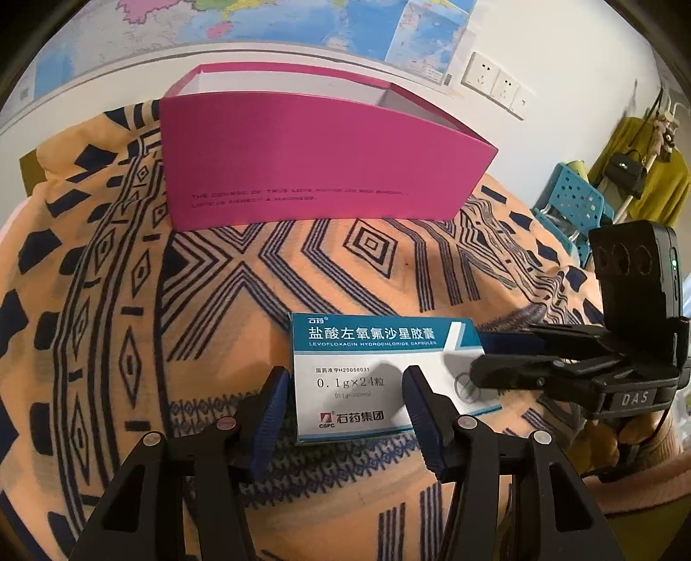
- From the camera's point of view, which is nearer: the open pink box at (320,160) or the cloth at (130,302)?
= cloth
- Which of the point at (150,204) or the point at (388,386) is the shorter distance from the camera?
= point at (388,386)
- How far into the scene is the point at (328,398), counting from the camera, in m? Leave out the unit.
= 0.111
- Is the point at (453,363) at a shallower depth than the point at (256,500)? Return a boolean.
= False
- Which is farther out, the point at (483,152) or the point at (342,367)?
= point at (483,152)
- How far apart, point to point, are the cloth at (130,302) and the open pink box at (320,160), in m? Leave out the unit.
= 0.159
- dist the point at (256,500) to the point at (453,363), in m? Leave out the unit.
= 0.123
